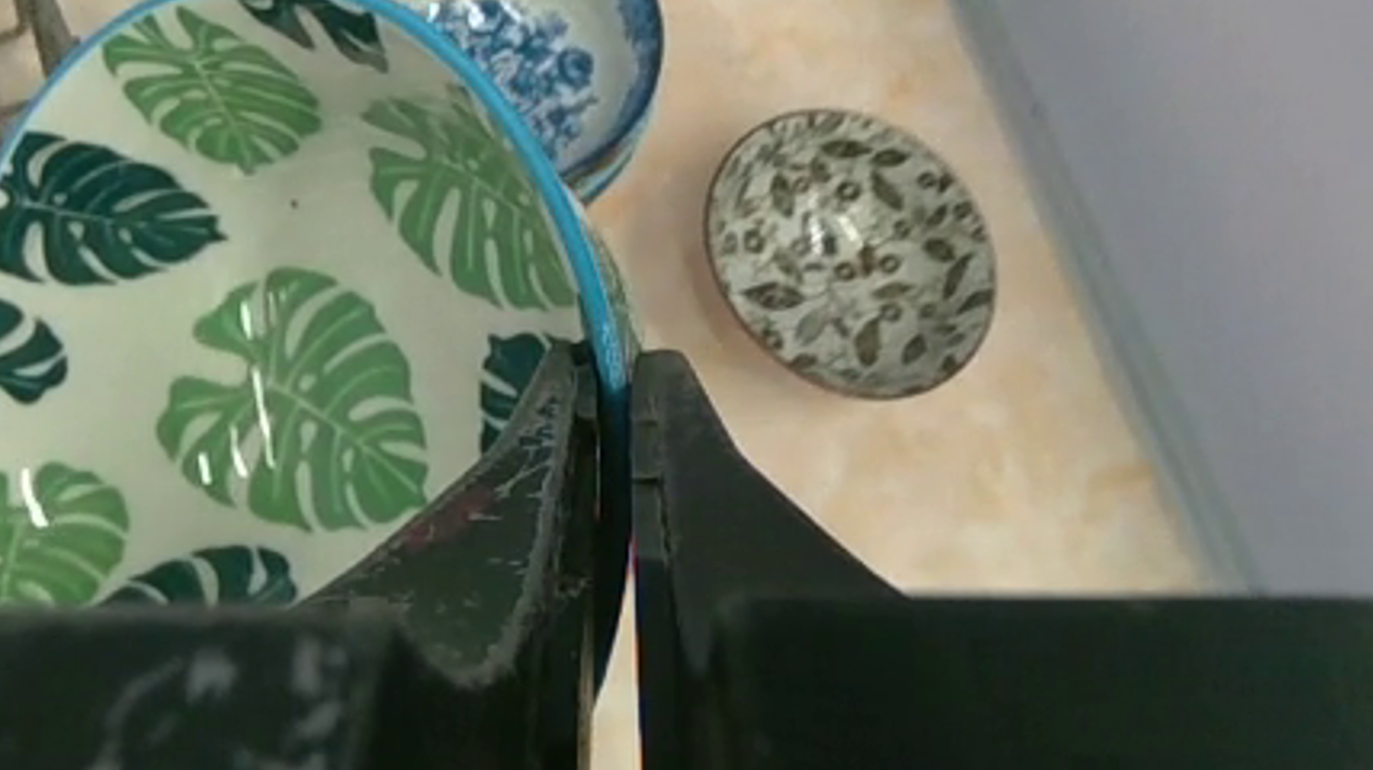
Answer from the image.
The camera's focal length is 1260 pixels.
camera to the leaf bowl at pixel (242, 316) distance pls
A rough figure will do. Approximately 204 mm
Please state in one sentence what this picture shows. The picture shows a dark gripper closed on the rim of a leaf-patterned bowl, with other patterned bowls nearby on a light, mottled surface.
How wide should I open the fingers to get around the grey bowl at pixel (854, 245)? A rough figure will do. Approximately 119 mm
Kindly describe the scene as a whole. A dark two-jawed gripper holds the blue rim of a white bowl decorated with green leaves. A blue and white patterned bowl is partly visible behind it, and a smaller greyish bowl with a dark leaf pattern lies to the right. The bowls are above or on a beige, mottled surface, with a plain grey-lilac area at the right side.
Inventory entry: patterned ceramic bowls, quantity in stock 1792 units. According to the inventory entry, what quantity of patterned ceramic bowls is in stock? The quantity in stock is 1792 units.
